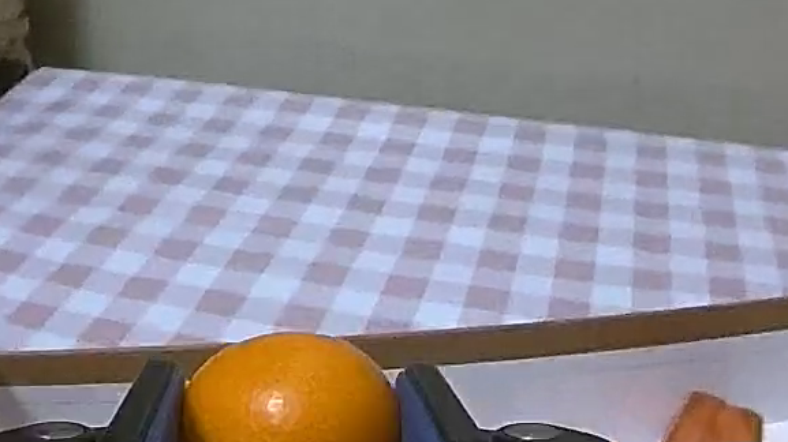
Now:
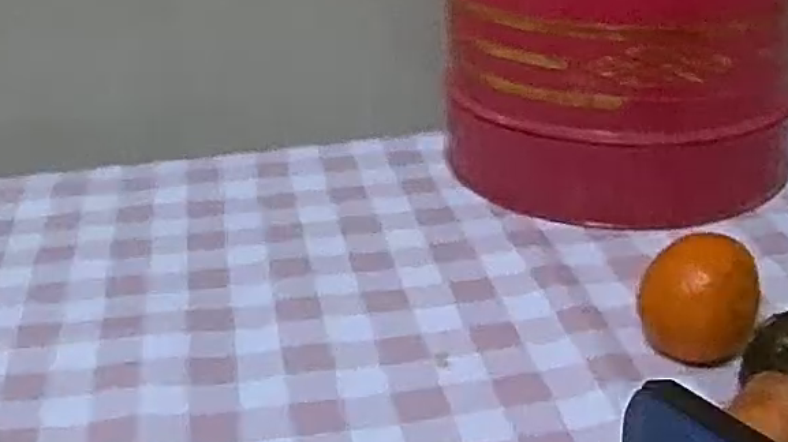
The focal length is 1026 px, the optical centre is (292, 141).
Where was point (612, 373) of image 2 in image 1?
out of view
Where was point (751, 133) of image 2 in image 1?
out of view
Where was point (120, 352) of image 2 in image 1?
out of view
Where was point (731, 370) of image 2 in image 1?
out of view
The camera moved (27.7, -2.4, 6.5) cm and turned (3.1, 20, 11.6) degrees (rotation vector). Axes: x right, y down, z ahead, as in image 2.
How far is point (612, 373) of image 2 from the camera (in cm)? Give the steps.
Match in image 1: out of view, so can't triangulate
Depth by eye ~ 28.9 cm
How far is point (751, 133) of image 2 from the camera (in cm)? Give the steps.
Match in image 1: out of view, so can't triangulate
Depth by eye ~ 36.8 cm
